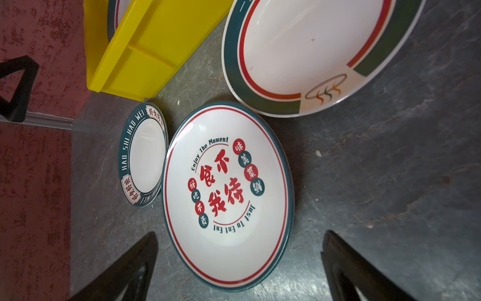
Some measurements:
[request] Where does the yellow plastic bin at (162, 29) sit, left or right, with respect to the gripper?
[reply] For the yellow plastic bin at (162, 29), it's left.
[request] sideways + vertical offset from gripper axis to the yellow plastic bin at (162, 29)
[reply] To center the yellow plastic bin at (162, 29) on the tool axis, the gripper moves 3.9 inches to the left and 4.6 inches up.
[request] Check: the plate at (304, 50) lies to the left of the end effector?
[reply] No
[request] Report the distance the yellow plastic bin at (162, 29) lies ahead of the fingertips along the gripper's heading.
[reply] The yellow plastic bin at (162, 29) is 7.8 inches ahead.
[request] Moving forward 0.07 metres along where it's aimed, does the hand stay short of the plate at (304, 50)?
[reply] Yes
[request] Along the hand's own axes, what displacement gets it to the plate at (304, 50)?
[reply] The hand-frame displacement from the fingertips to the plate at (304, 50) is 2.6 inches to the right, 3.7 inches up and 5.0 inches forward.
